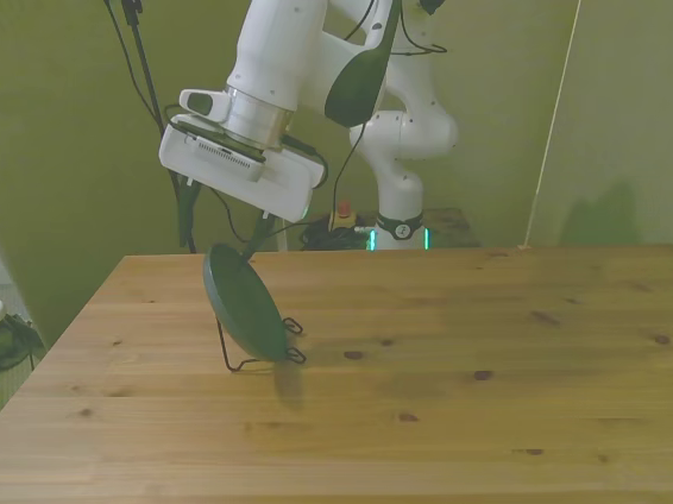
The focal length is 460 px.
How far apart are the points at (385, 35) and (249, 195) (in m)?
0.288
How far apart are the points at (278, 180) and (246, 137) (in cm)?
6.5
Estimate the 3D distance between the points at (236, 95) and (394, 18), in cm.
27.6
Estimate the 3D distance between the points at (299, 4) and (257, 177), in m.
0.194
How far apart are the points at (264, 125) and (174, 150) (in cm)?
12.9
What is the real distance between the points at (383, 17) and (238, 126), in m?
0.278
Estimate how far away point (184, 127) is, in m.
0.569
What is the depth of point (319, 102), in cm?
60.2
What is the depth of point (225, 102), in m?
0.531
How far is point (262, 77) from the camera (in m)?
0.515
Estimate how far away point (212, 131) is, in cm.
55.7
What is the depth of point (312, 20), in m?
0.502
